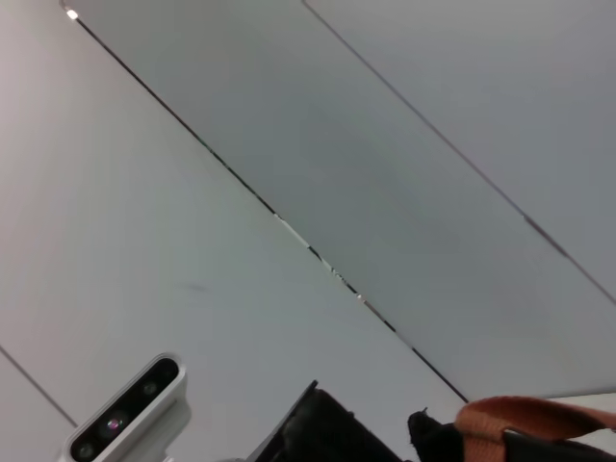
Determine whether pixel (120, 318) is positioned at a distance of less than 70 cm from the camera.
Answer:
no
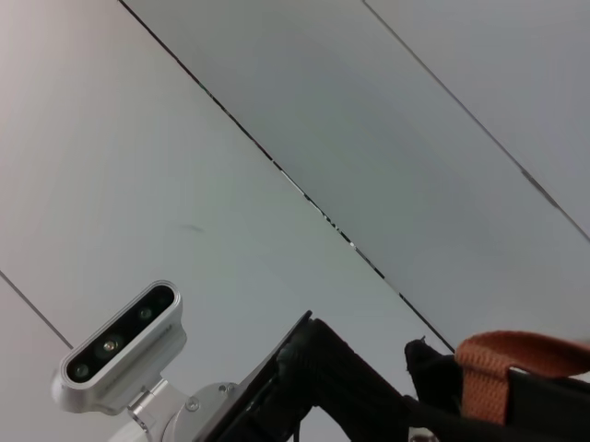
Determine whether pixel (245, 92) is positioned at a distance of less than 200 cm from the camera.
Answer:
yes
